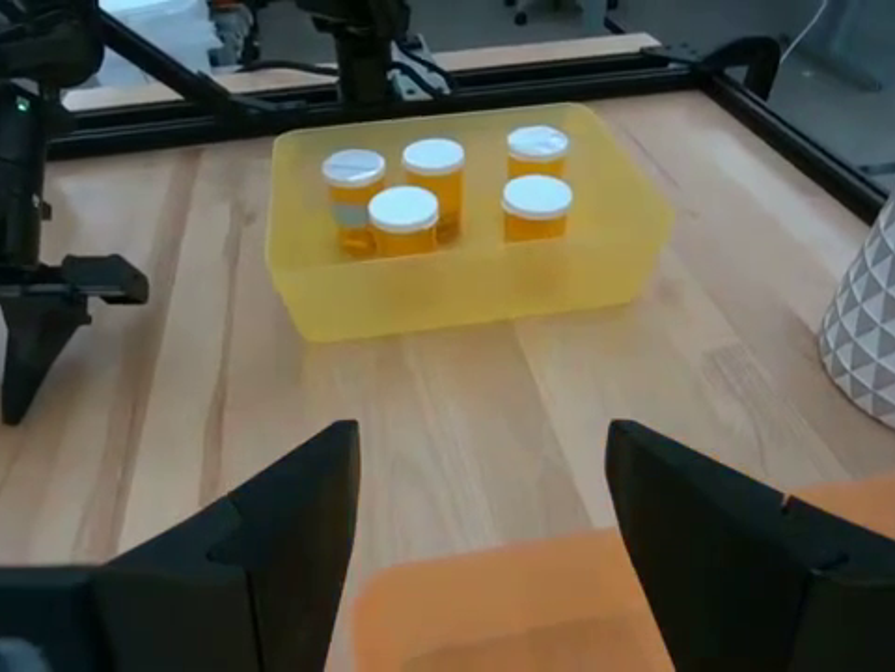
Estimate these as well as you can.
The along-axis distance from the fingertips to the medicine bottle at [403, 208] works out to 29.4 centimetres.
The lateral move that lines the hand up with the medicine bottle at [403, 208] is 2.4 centimetres to the left.
